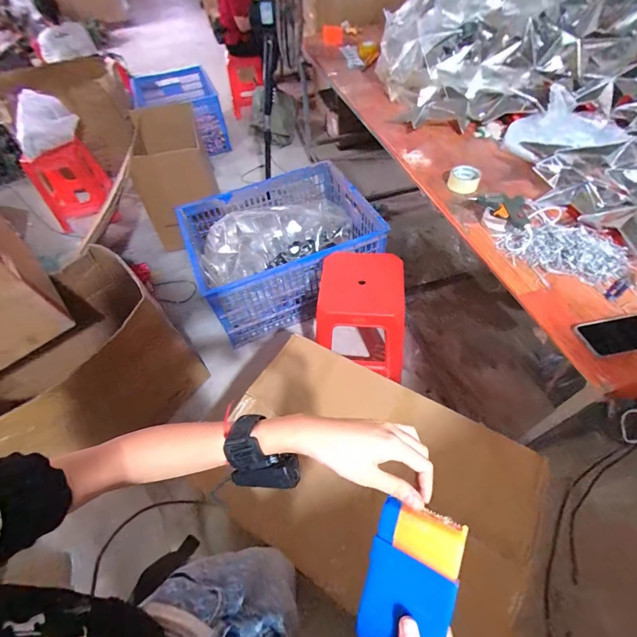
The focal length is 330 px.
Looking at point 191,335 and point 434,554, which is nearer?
point 434,554

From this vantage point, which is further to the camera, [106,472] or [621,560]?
[621,560]

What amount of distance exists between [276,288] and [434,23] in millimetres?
1199

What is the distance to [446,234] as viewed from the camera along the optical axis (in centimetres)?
187.0

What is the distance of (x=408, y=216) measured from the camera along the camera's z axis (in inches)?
79.24

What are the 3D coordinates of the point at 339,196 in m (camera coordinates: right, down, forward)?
(0.117, -0.677, 1.805)

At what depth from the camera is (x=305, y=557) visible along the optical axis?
3.099 feet

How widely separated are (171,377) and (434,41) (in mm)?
1721

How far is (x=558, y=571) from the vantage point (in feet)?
3.73

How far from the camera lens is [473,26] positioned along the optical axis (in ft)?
4.11

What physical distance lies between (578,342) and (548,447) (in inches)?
34.29

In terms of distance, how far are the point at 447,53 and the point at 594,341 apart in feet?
4.22

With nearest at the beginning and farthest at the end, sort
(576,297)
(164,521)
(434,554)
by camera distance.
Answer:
(434,554) < (576,297) < (164,521)

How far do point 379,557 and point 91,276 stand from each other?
1455mm

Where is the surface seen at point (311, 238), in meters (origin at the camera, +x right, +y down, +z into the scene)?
(-0.042, -0.455, 1.859)

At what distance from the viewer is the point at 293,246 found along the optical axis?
189.4 centimetres

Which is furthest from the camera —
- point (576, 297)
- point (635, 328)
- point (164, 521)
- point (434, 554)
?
point (164, 521)

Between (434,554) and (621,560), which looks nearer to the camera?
(434,554)

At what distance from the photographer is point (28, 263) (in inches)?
46.28

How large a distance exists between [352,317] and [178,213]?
116.3 centimetres

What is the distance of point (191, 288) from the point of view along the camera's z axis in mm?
1972

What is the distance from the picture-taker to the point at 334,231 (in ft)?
6.03

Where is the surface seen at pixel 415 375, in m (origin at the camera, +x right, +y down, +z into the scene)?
(0.424, 0.251, 1.429)
